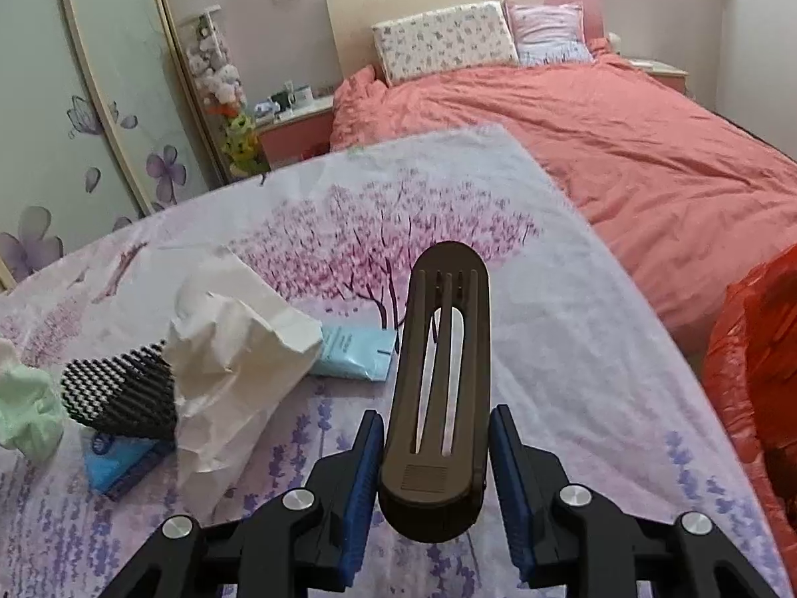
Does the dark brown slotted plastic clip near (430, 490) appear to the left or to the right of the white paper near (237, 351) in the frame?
Right.
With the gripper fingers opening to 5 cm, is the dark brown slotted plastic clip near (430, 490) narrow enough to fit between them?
Yes.
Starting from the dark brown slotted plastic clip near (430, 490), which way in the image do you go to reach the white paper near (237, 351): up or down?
Up.
